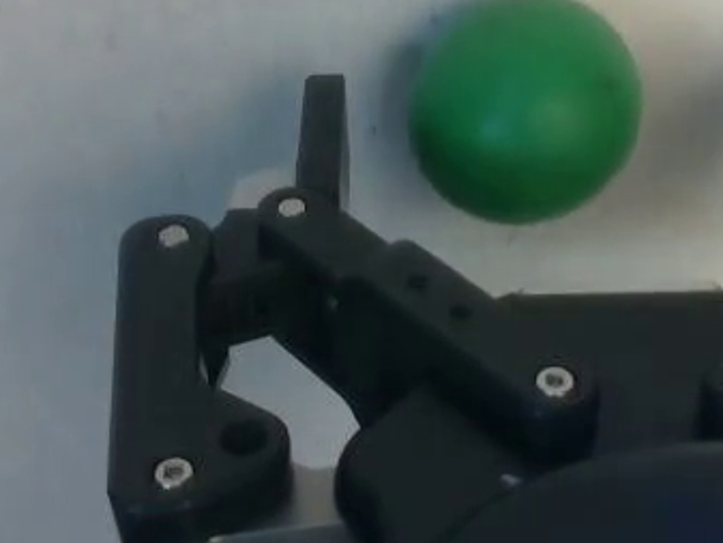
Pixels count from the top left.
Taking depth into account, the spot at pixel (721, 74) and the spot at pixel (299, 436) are 5.3 inches apart.
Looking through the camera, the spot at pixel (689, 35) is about 10.0 inches away.
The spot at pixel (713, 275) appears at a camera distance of 11.5 inches.
